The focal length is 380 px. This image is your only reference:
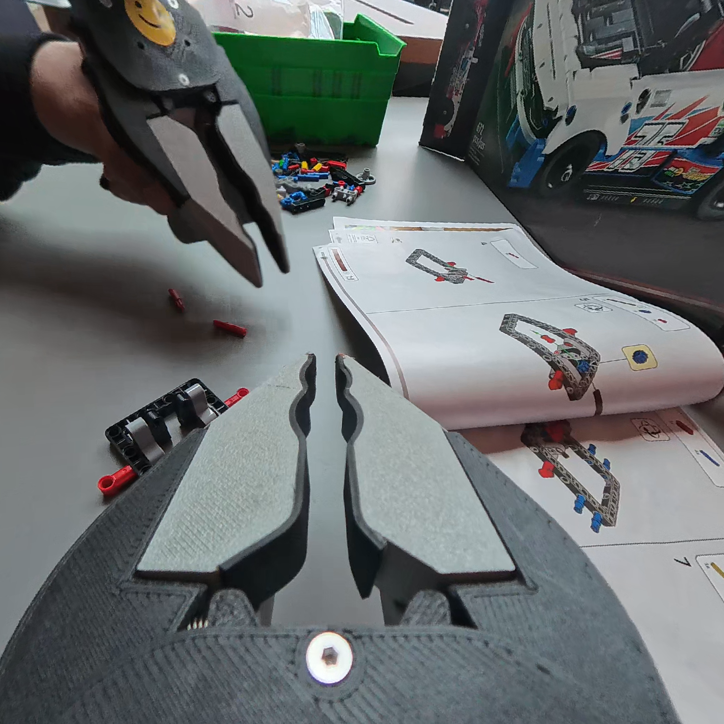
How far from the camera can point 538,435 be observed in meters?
0.22

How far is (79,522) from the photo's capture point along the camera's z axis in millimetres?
156

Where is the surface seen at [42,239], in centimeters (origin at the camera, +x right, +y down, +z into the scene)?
(-26.1, -9.8, 30.0)

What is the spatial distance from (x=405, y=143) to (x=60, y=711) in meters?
0.62

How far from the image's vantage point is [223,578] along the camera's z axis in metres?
0.06

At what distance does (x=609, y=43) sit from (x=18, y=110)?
1.355ft

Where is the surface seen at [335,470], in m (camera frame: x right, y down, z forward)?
(-0.014, 0.058, 0.195)

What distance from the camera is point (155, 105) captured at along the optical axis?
0.682 feet

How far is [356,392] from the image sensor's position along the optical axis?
0.364 feet

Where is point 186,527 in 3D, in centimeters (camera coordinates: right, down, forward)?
(-3.3, 3.1, 6.6)

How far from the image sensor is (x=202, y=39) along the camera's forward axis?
0.752ft

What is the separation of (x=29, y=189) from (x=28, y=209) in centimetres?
4.1

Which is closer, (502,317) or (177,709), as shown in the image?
(177,709)

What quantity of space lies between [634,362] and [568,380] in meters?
0.04

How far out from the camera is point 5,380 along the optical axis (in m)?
0.20

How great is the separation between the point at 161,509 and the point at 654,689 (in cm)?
8.1

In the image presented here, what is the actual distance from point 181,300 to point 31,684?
0.25m

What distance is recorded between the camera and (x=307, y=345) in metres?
0.26

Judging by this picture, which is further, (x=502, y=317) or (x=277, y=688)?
(x=502, y=317)

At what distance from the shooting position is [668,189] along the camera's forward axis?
0.936 ft
